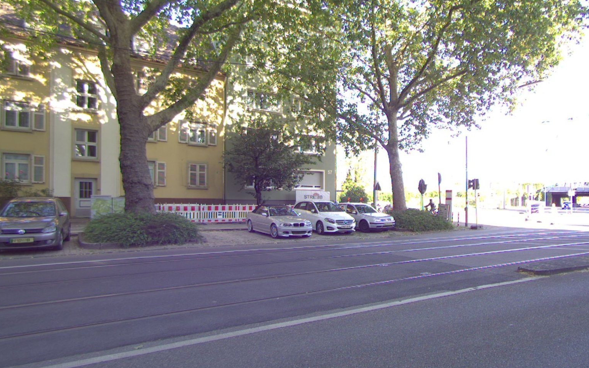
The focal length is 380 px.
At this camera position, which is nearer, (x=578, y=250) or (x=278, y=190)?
(x=578, y=250)

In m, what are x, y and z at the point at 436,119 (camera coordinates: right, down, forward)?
(11.54, -4.98, 30.15)

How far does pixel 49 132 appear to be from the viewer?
2337cm

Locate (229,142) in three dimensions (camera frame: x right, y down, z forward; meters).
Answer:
(-4.72, -2.90, 28.31)

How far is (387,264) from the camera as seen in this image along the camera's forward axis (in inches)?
318

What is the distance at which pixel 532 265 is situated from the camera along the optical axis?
293 inches

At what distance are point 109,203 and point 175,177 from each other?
1054 centimetres

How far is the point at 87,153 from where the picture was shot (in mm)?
27849

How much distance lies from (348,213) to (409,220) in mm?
3921

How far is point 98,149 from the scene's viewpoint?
80.2 ft

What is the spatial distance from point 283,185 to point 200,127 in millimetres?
7534

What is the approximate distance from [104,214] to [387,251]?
1033 cm

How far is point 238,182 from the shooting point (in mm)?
28582

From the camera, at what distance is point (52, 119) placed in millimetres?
23356

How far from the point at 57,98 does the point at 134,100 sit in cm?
1212

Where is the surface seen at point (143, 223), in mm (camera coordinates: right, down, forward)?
(-5200, 1335, 13408)

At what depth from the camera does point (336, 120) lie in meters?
20.0

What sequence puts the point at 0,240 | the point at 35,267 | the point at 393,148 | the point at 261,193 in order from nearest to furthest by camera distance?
the point at 35,267
the point at 0,240
the point at 393,148
the point at 261,193

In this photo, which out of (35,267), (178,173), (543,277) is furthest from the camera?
(178,173)

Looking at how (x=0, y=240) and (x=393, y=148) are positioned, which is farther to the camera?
(x=393, y=148)

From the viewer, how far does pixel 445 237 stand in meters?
13.9

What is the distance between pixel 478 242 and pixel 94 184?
22.4 meters

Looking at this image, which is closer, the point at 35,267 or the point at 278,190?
the point at 35,267
